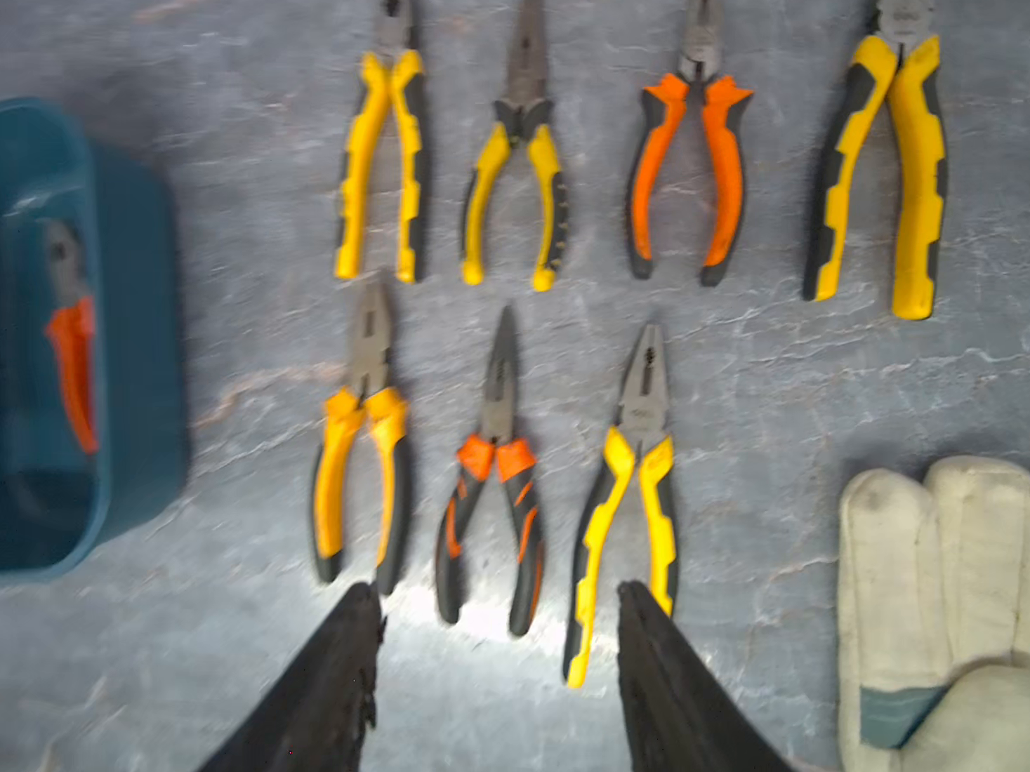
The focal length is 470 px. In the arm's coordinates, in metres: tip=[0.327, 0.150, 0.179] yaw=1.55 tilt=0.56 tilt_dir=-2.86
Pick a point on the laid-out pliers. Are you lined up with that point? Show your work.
Laid-out pliers: at (657, 464)
Where the gripper would land: (553, 465)
Offset right in the image ≈ 0.053 m
Offset up in the image ≈ 0.005 m
Image right, in the arm's axes = (cos(yaw), sin(yaw)) = (cos(1.55), sin(1.55)) = (0.021, 1.000)
Image up, in the arm's axes = (-sin(yaw), cos(yaw)) = (-1.000, 0.021)
Move = offset right · image right + offset up · image up = 0.053 · (0.021, 1.000) + 0.005 · (-1.000, 0.021) = (-0.004, 0.053) m
New position = tip + move = (0.327, 0.150) + (-0.004, 0.053) = (0.323, 0.203) m
Distance to move = √((-0.004)² + 0.053²) = 0.053 m
Lined up (within 0.02 m)? 0.053 ≥ 0.02, so no
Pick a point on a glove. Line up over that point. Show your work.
Glove: at (983, 593)
Where the gripper would land: (553, 465)
Offset right in the image ≈ 0.190 m
Offset up in the image ≈ -0.044 m
Image right, in the arm's axes = (cos(yaw), sin(yaw)) = (cos(1.55), sin(1.55)) = (0.021, 1.000)
Image up, in the arm's axes = (-sin(yaw), cos(yaw)) = (-1.000, 0.021)
Move = offset right · image right + offset up · image up = 0.190 · (0.021, 1.000) + (-0.044) · (-1.000, 0.021) = (0.048, 0.189) m
New position = tip + move = (0.327, 0.150) + (0.048, 0.189) = (0.375, 0.339) m
Distance to move = √(0.048² + 0.189²) = 0.195 m
Lined up already (within 0.02 m)? 0.195 ≥ 0.02, so no
